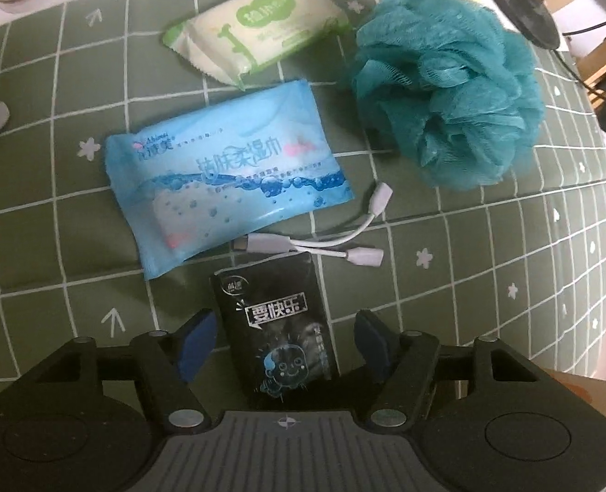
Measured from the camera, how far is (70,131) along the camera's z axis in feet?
0.51

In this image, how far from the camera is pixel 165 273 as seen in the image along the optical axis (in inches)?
6.68

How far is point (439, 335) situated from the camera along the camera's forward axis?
8.73 inches

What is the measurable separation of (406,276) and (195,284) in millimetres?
130

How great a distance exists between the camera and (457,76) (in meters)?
0.13

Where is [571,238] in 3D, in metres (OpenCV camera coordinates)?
(0.294, -0.006, 0.287)

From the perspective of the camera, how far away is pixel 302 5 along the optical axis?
18.0 cm

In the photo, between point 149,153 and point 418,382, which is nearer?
point 418,382

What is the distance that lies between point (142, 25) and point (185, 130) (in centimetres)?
9.2

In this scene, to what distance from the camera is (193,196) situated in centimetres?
16.1

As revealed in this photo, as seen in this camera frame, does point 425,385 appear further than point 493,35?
No

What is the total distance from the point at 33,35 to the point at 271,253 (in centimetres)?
22.4

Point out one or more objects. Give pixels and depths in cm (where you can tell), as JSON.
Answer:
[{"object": "green-and-white wipes pack", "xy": [257, 31], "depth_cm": 16.9}, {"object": "green checked tablecloth", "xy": [474, 263], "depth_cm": 23.4}, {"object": "black tissue pack", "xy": [278, 327], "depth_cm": 16.0}, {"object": "teal bath pouf", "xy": [451, 83], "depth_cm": 13.2}, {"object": "blue wipes pack", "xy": [225, 176], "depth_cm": 16.6}, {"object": "white adapter cable", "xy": [270, 243]}]

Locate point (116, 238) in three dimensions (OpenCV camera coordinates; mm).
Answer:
(-98, -4, 162)

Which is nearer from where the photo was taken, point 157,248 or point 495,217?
point 157,248

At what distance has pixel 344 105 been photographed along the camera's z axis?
20.6 cm

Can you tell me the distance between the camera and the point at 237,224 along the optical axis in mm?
169

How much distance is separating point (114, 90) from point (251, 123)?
0.09 meters
